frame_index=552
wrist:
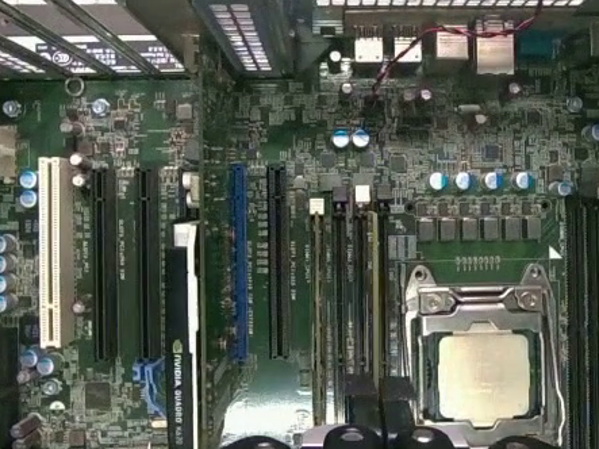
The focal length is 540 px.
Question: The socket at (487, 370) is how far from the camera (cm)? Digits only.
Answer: 24.9

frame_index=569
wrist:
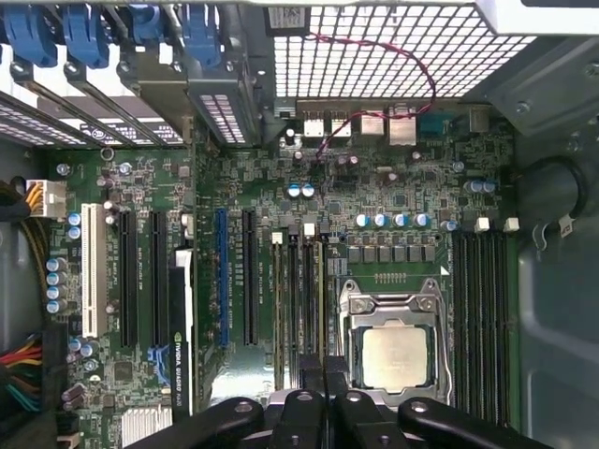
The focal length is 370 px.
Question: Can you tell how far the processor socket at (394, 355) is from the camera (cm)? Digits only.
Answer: 24.8

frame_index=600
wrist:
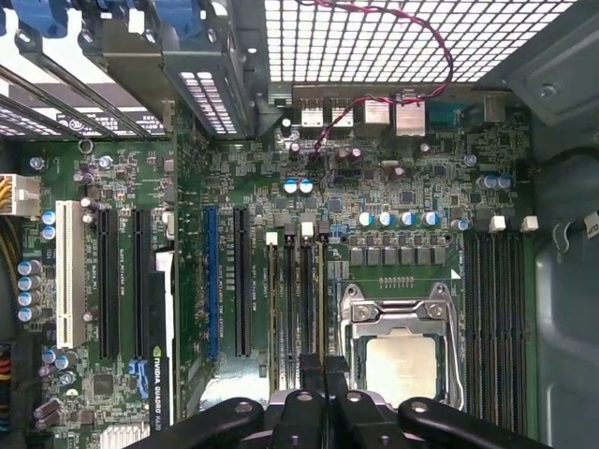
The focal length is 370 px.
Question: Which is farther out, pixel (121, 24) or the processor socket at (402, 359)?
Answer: processor socket at (402, 359)

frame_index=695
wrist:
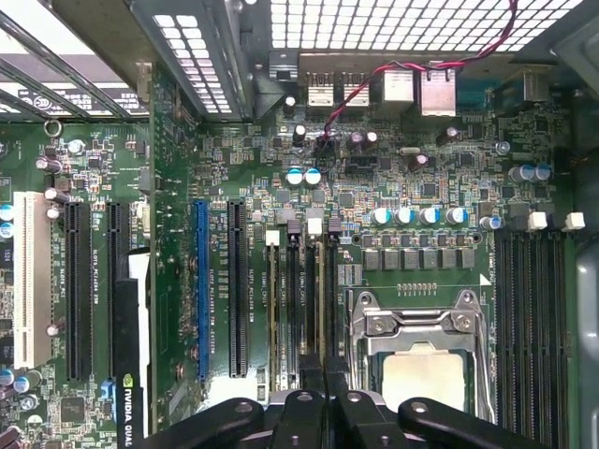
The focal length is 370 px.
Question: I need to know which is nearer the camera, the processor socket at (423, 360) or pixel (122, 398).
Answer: pixel (122, 398)

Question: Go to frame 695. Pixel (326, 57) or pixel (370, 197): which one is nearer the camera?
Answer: pixel (326, 57)

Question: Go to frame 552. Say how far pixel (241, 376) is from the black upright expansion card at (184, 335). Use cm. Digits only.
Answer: 7.8

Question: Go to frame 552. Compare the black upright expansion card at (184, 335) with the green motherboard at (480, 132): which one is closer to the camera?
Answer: black upright expansion card

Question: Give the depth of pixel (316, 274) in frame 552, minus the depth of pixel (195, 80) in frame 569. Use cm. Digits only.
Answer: 11.0

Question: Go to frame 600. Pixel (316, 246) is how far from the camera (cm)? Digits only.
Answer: 22.8

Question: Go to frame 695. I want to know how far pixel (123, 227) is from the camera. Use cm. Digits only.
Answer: 18.9

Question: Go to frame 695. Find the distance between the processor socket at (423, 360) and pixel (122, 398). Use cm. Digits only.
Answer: 14.3

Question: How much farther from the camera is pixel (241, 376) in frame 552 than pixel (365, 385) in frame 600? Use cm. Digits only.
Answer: 3.5

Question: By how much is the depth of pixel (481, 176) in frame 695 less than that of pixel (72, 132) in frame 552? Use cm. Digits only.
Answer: 5.3

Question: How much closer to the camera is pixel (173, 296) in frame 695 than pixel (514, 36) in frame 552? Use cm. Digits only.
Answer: 9.2

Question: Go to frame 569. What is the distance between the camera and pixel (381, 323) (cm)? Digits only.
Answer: 24.9

